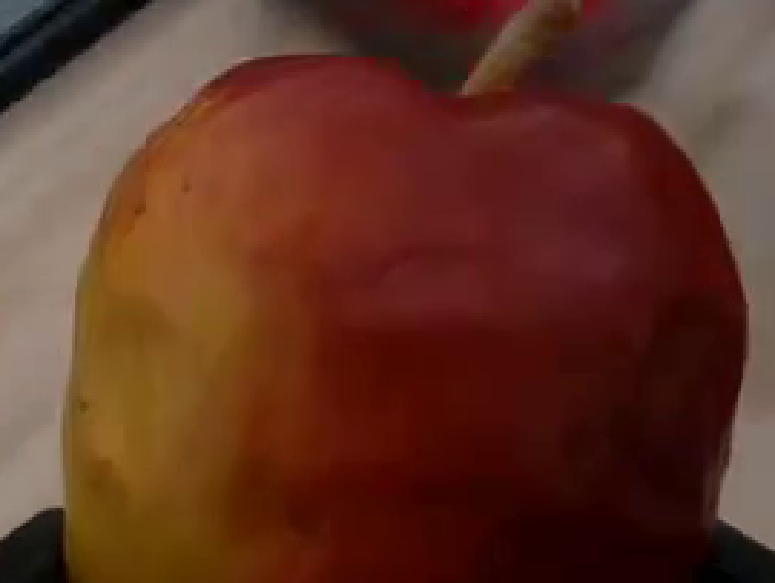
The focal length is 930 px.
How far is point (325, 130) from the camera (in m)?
0.078
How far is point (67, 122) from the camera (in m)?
0.419
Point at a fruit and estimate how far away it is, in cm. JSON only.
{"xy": [409, 317], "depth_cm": 7.4}
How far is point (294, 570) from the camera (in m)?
0.076
